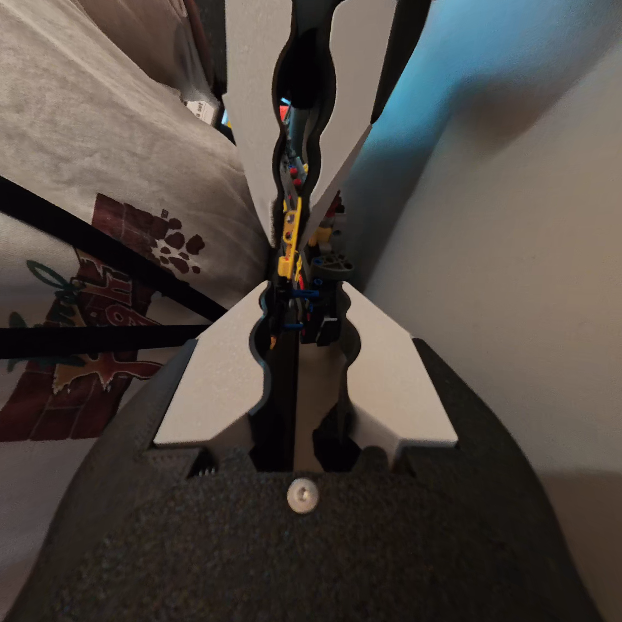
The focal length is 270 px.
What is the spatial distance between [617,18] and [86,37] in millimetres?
266

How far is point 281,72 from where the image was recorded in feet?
0.364

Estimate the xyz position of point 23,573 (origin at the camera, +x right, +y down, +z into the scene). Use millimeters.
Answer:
(-155, 141, 142)

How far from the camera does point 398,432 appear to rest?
0.064 metres

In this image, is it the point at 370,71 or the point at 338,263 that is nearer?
the point at 370,71

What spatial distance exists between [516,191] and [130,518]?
143 mm

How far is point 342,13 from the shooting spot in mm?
102

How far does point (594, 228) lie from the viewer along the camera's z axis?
7.6 centimetres

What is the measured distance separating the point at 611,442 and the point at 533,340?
0.029 m

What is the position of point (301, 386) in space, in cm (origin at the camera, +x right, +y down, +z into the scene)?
(-0.8, 6.2, 22.3)

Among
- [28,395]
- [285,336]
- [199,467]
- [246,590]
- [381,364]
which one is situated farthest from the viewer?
[285,336]

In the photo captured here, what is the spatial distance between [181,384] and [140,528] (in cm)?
3.6

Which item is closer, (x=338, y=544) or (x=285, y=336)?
(x=338, y=544)

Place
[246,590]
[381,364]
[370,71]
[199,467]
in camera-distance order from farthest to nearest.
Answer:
[370,71], [381,364], [199,467], [246,590]

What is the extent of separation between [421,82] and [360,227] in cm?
9.0

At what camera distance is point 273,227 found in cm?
13.0

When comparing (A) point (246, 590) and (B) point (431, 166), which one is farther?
(B) point (431, 166)

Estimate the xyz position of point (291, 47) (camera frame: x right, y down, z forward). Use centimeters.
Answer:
(-0.8, -10.5, 10.6)

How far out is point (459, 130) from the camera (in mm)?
128

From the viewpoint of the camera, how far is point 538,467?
76 millimetres

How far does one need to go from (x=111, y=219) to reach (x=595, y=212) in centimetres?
22.9

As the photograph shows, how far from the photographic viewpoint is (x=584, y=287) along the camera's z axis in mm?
76

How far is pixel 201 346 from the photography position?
0.090 m
